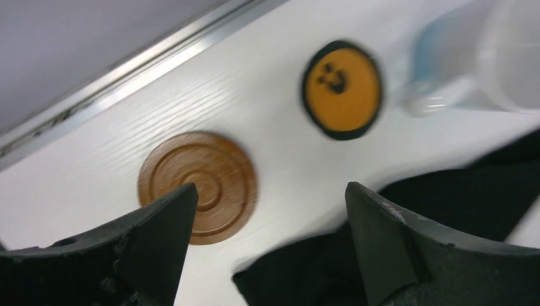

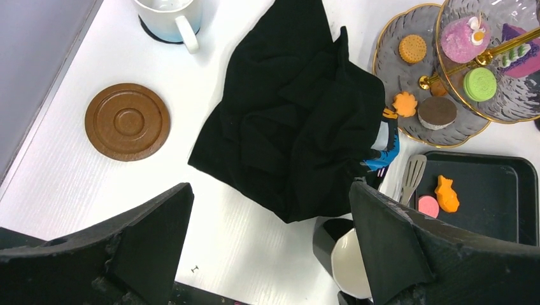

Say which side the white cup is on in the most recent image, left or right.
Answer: left
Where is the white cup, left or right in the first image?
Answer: right
